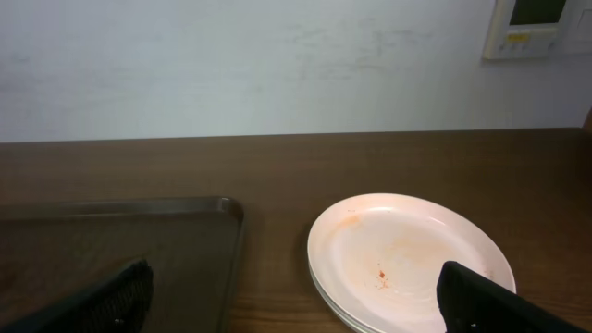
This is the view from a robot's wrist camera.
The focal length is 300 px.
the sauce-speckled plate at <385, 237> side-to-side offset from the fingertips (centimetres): 10.2 right
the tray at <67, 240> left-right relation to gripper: left
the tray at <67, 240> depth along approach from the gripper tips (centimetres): 22.3
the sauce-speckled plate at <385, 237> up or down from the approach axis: down
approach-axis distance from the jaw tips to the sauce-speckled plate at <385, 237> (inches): 7.9
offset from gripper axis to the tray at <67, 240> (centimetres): 28.2 left, then 16.7 down
